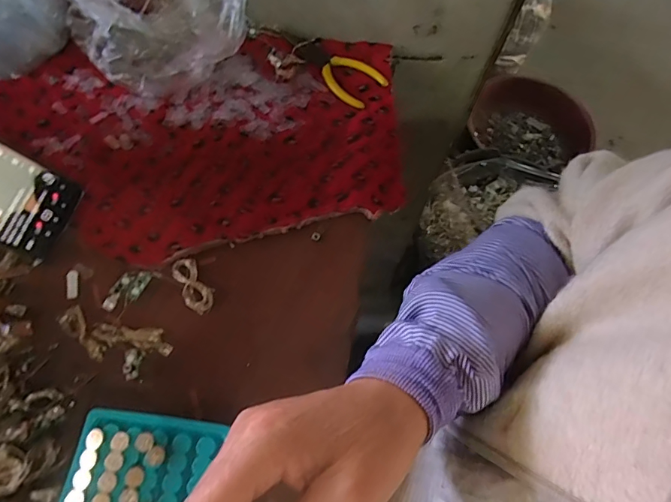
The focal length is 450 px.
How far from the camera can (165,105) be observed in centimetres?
44.6

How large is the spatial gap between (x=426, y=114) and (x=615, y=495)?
0.48 m

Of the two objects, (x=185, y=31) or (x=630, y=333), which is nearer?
(x=630, y=333)

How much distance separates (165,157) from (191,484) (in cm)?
27.8

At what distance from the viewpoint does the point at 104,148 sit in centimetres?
42.0

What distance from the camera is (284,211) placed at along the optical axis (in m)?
0.40

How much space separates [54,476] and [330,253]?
10.01 inches

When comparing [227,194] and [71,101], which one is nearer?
[227,194]

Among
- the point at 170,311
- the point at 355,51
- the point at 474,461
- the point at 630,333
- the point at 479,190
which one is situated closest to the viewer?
the point at 630,333

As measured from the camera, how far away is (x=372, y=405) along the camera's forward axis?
21.8 centimetres

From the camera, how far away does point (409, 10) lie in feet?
1.50

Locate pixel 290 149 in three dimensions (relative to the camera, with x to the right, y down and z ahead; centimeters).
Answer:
(-4.3, -9.7, 43.2)

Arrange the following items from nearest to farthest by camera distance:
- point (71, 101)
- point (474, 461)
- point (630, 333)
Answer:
point (630, 333), point (474, 461), point (71, 101)

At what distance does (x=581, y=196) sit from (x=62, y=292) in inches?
16.15

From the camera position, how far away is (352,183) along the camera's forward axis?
41.3cm

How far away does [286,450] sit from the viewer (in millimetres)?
192

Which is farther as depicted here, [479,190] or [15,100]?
[479,190]

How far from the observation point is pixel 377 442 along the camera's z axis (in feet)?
0.68

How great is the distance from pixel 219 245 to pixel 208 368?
0.334 ft

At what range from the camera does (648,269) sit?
23.2cm

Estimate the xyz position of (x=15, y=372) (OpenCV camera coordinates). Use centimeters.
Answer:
(-22.9, 8.7, 32.4)

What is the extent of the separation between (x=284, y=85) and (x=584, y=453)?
405mm

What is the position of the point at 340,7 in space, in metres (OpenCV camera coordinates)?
(0.005, -0.250, 0.465)
